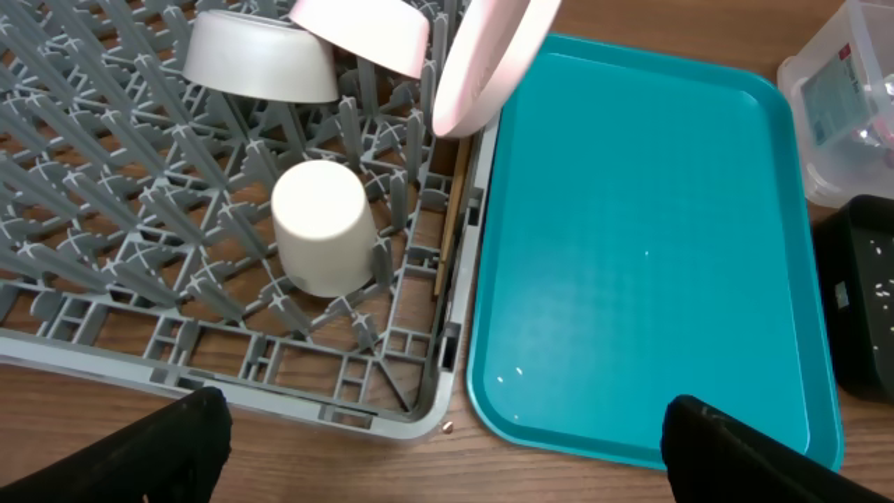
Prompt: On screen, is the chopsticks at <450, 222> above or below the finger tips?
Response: above

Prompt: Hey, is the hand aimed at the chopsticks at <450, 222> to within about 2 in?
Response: no

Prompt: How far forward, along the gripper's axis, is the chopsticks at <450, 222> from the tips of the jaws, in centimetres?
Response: 27.7 cm

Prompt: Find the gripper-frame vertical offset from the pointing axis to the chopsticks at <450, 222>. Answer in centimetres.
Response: down 7.1 cm

